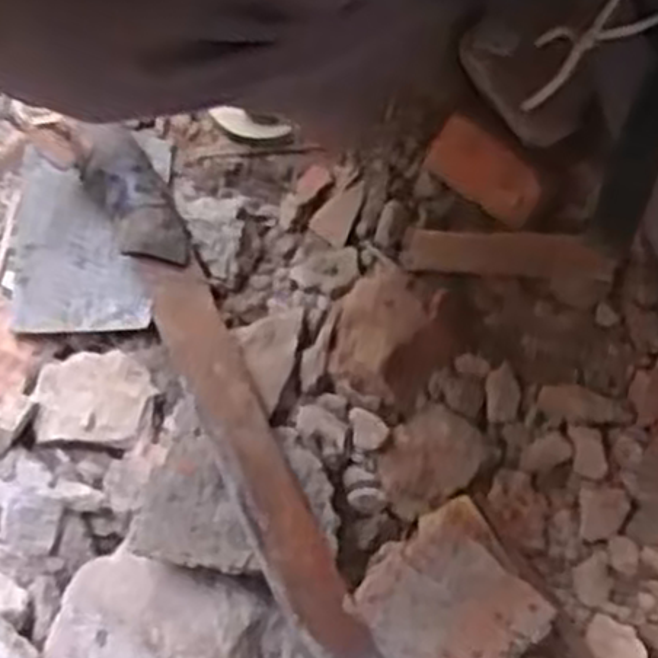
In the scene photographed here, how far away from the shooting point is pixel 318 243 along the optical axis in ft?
2.23

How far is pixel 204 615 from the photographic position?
0.59m

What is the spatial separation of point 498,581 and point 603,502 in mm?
88

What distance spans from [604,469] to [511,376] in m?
0.08

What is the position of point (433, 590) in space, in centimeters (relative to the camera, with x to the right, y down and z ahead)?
(5.6, 14.0, 58.5)

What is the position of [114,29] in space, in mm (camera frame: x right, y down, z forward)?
(-62, -89, 333)

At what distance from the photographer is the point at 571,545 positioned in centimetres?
61.9

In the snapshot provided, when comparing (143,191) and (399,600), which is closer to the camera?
(399,600)

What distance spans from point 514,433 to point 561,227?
0.13m

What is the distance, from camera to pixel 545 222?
0.66m

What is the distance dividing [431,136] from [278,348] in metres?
0.17

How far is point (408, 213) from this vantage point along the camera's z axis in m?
0.66

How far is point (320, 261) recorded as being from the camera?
67.4cm

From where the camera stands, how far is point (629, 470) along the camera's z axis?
61.5cm

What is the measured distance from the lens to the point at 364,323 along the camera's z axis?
64.6cm

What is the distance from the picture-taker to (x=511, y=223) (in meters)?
0.63

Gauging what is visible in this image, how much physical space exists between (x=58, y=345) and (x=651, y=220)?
353mm

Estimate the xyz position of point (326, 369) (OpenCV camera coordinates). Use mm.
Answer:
(0, 24, 652)

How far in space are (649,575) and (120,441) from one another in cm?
31.2

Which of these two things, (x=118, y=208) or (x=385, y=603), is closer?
(x=385, y=603)
